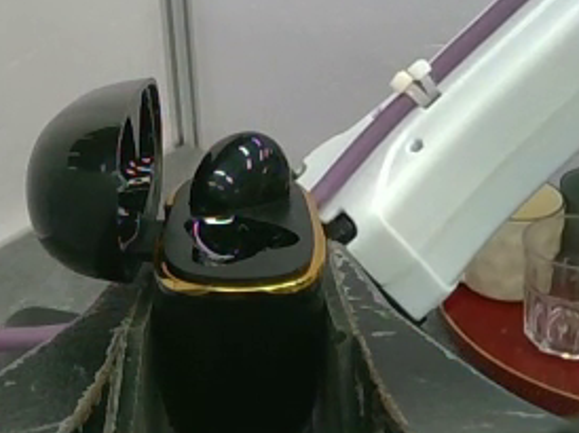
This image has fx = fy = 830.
**Is the distance from the camera to the spot at <117, 294> greater than the distance to the spot at <362, 193>? (Y/N)**
N

**Let me know the depth of the spot at <265, 87>. Give it in inches. Leave out the unit.**
40.3

**Am I right that the spot at <299, 222> is closer to the camera than the spot at <432, 7>, or not? (Y/N)**
Y

